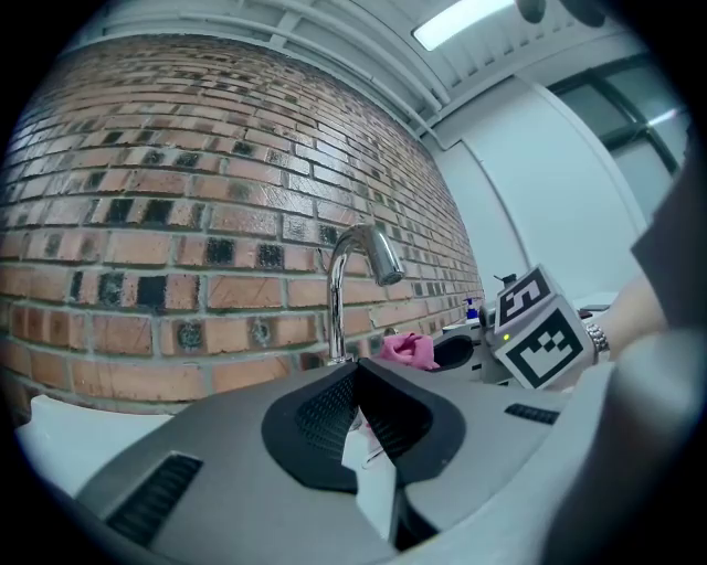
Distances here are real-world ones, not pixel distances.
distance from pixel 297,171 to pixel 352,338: 39.0 cm
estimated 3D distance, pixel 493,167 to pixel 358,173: 140.7 cm
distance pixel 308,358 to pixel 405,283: 33.9 cm
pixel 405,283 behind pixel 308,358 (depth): 21.9 cm
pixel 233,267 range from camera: 21.9 cm
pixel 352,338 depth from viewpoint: 32.1 cm
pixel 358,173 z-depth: 47.4 cm
